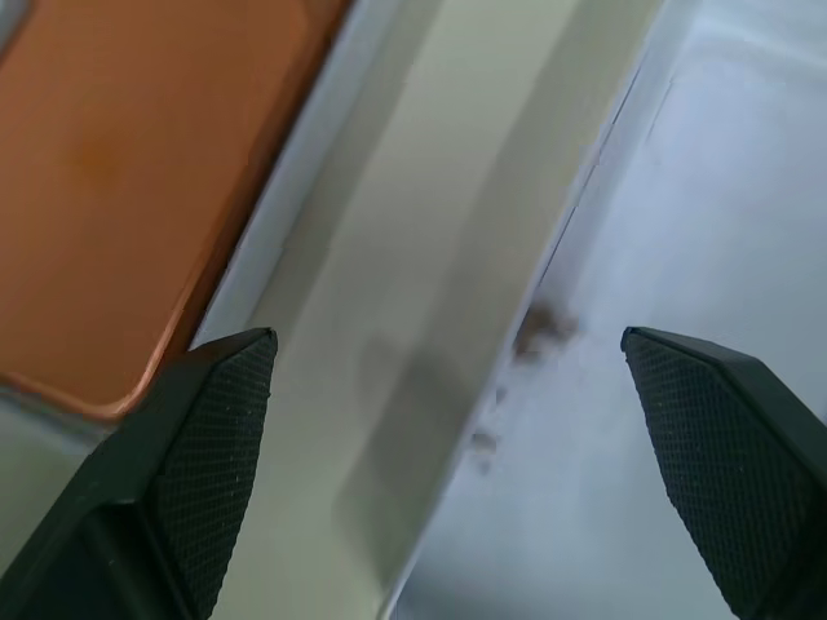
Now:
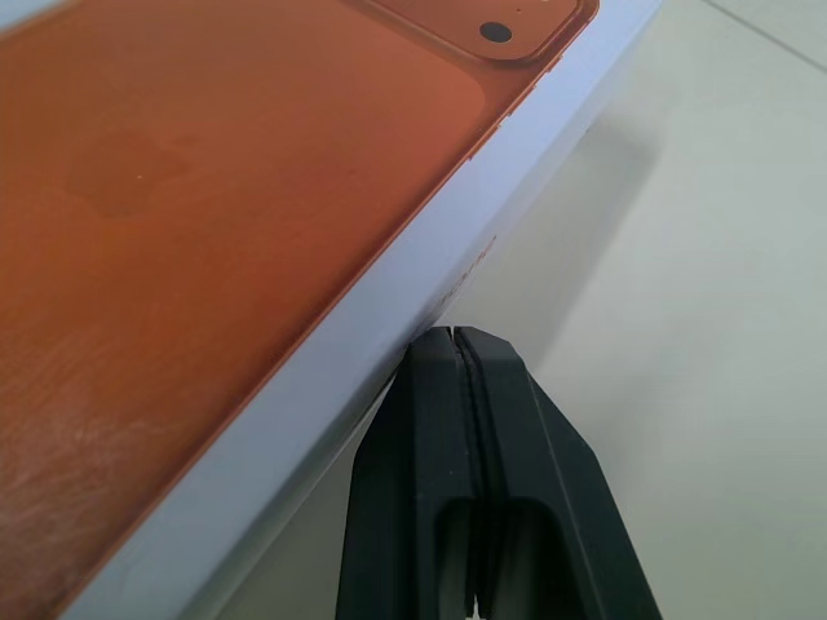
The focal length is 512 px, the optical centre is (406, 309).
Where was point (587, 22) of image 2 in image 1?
out of view
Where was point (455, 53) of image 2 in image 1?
out of view
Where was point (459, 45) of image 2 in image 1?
out of view
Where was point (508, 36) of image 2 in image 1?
out of view
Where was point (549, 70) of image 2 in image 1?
out of view
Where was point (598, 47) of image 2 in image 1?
out of view
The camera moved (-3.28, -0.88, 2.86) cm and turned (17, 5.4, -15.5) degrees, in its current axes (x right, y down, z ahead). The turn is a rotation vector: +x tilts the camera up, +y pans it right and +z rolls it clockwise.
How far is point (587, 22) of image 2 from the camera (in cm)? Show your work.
In image 1: out of view, so can't triangulate
Depth by eye ≈ 11.0 cm
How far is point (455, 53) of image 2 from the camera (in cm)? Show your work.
In image 1: out of view, so can't triangulate
Depth by eye ≈ 11.4 cm
